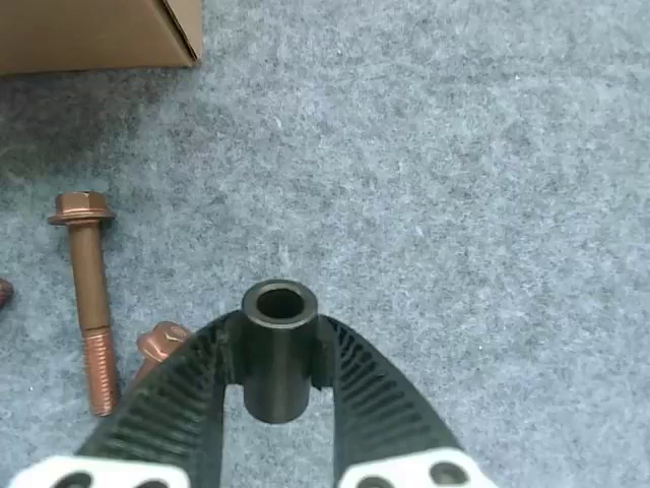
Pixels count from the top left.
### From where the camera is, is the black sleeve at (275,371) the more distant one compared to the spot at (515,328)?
Nope

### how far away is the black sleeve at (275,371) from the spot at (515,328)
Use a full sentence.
The spot at (515,328) and the black sleeve at (275,371) are 8.8cm apart.

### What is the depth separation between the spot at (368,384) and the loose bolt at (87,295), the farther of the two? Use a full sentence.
The distance from the camera to the loose bolt at (87,295) minus the distance to the spot at (368,384) comes out to 5.3cm.

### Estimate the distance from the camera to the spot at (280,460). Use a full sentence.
In this image, the depth of the spot at (280,460) is roughly 15.5cm.

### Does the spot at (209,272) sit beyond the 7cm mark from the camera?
Yep

